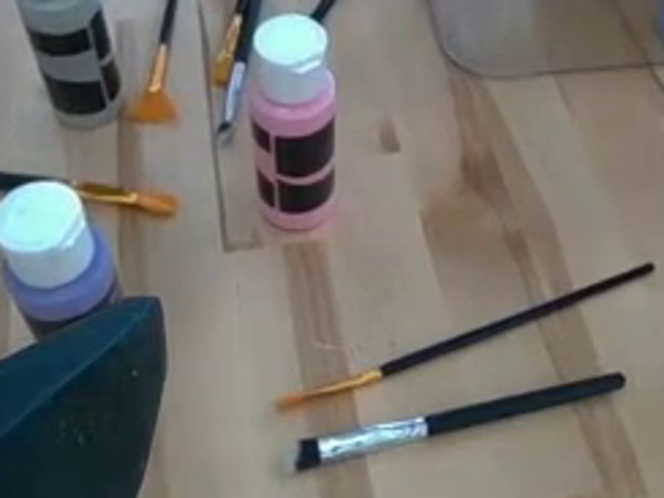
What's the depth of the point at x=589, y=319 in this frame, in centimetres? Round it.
About 37 cm

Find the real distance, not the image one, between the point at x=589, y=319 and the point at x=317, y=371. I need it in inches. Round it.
About 5 in

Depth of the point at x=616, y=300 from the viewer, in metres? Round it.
About 0.37 m

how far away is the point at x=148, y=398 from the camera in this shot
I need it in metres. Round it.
About 0.10 m

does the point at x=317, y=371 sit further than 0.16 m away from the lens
Yes

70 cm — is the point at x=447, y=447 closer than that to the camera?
Yes

